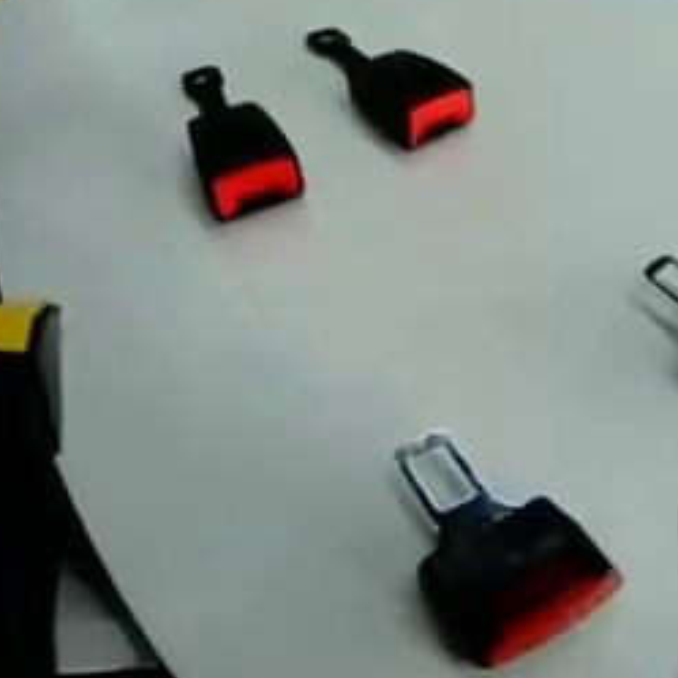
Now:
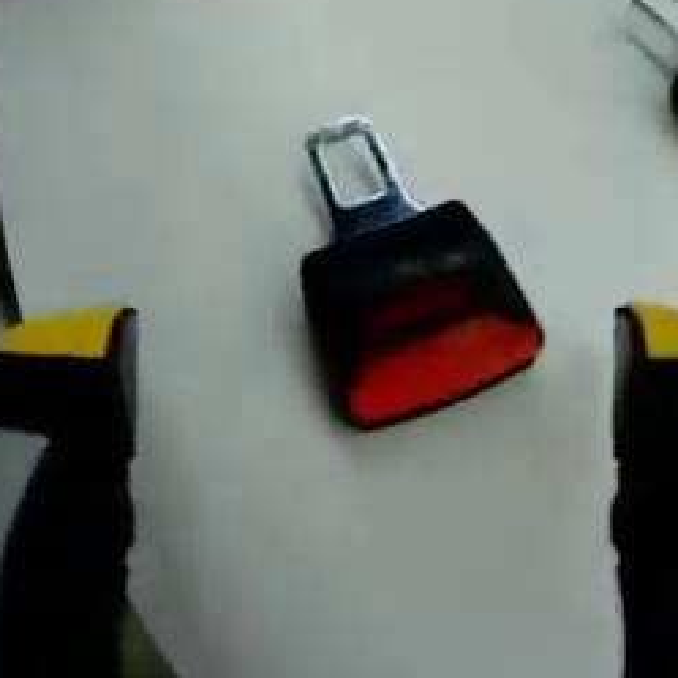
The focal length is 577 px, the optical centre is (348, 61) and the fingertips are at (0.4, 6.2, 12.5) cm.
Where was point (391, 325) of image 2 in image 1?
[507, 609]
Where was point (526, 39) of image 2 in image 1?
[559, 325]
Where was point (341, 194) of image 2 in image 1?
[437, 500]
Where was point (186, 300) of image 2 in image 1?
[309, 605]
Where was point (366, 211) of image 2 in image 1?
[461, 512]
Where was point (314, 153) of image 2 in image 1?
[404, 466]
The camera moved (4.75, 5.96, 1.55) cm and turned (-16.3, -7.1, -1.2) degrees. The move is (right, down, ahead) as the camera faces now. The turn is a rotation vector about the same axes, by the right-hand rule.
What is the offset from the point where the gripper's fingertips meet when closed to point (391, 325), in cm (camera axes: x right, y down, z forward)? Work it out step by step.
Same point in image 1: (507, 609)
Lens distortion: too large to triangulate
Estimated depth ≈ 11.6 cm
Right of the camera ≈ 0.9 cm
Down from the camera ≈ 5.7 cm
From the fingertips = (right, down, depth) - fingertips = (0.9, 5.7, 11.6) - (0.4, 6.2, 12.5) = (0.5, -0.5, -0.9) cm
Would the fingertips close on that exact spot? yes
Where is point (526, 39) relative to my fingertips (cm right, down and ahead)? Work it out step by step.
Same point in image 1: (559, 325)
Lens distortion: too large to triangulate
Estimated depth ≈ 21.0 cm
Right of the camera ≈ 6.7 cm
Down from the camera ≈ -0.8 cm
From the fingertips = (right, down, depth) - fingertips = (6.7, -0.8, 21.0) - (0.4, 6.2, 12.5) = (6.3, -7.0, 8.5) cm
Would the fingertips close on that exact spot? no
